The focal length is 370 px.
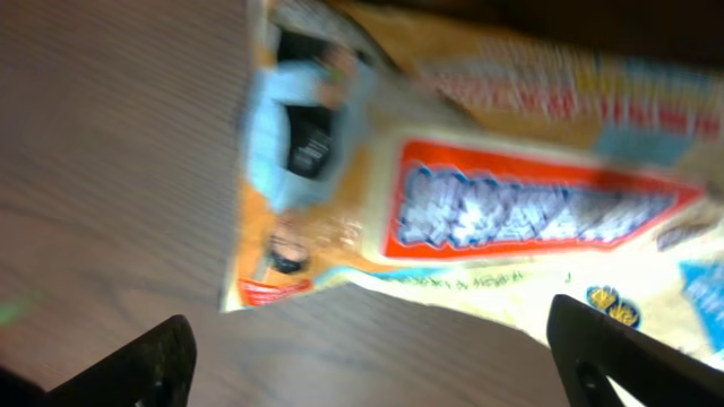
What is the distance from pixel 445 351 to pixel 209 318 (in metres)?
0.141

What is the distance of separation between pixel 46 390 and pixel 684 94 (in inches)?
17.86

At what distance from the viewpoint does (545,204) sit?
0.130 m

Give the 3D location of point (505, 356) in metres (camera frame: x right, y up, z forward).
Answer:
(0.076, -0.080, 0.188)

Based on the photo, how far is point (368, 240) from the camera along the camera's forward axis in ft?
0.432

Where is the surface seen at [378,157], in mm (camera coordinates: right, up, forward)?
(7, 15, 122)

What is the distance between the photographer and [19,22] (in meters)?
0.168

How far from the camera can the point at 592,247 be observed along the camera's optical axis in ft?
0.458

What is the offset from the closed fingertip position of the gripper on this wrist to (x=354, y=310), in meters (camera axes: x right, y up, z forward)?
(-0.002, -0.023, 0.102)

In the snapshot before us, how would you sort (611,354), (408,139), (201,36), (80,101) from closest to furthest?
(611,354)
(408,139)
(201,36)
(80,101)

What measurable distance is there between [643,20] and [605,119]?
0.032m

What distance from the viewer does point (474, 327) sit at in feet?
0.606

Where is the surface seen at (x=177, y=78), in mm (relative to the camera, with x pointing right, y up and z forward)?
(-81, 55, 163)

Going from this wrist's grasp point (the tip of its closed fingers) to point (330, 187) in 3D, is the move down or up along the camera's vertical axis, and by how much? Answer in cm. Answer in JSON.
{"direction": "up", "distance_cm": 4.0}

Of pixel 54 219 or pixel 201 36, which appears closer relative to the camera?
pixel 201 36

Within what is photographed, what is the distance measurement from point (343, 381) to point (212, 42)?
0.196 meters

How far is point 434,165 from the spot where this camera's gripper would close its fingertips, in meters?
0.061

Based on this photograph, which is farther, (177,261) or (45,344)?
(45,344)

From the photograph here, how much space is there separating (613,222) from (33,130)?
0.276m

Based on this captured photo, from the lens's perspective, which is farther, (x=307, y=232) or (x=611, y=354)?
(x=307, y=232)

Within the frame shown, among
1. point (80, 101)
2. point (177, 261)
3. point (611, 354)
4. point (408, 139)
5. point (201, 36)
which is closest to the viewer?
point (611, 354)

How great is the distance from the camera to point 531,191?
129mm

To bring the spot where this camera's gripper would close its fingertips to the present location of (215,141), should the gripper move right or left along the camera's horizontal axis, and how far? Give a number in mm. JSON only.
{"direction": "left", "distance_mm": 67}

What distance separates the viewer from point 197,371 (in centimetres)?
24.9

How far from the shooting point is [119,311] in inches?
9.45

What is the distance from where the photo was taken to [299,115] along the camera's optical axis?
0.383 ft

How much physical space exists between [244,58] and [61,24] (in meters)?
0.089
